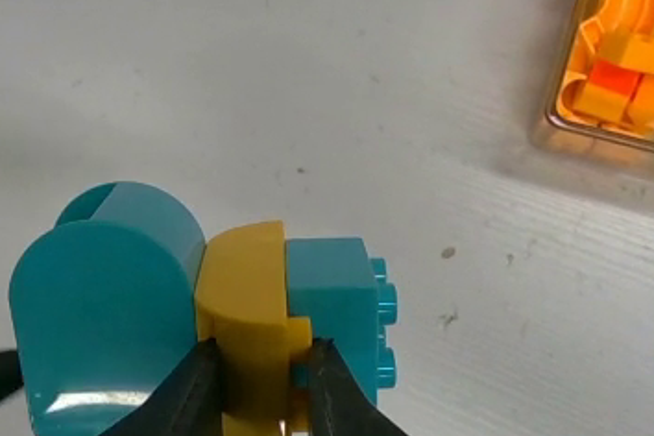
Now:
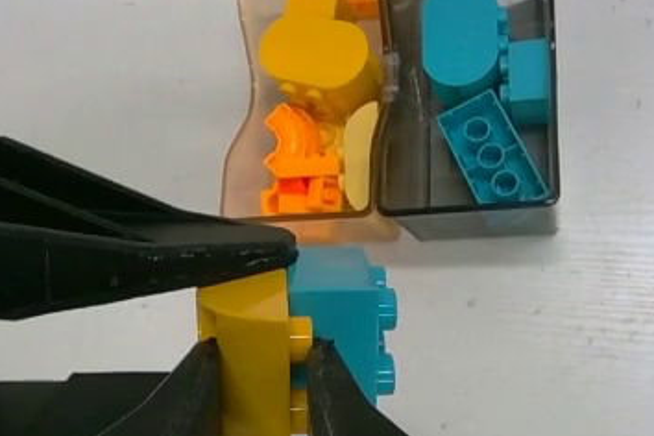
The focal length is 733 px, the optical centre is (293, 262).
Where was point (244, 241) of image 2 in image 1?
moved
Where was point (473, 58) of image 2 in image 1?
out of view
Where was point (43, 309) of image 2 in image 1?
moved
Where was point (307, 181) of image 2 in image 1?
[642, 80]
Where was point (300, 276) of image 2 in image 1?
moved
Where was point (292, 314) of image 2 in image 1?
moved
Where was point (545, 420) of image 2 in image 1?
out of view
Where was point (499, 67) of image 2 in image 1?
out of view
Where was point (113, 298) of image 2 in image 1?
moved
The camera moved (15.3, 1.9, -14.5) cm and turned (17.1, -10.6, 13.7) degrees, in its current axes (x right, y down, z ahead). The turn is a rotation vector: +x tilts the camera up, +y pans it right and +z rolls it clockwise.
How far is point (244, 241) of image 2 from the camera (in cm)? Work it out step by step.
Match in image 1: it moved, so can't triangulate
Estimated depth ≈ 15.8 cm
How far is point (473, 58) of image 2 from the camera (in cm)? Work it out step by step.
Match in image 1: out of view, so can't triangulate
Estimated depth ≈ 36.4 cm
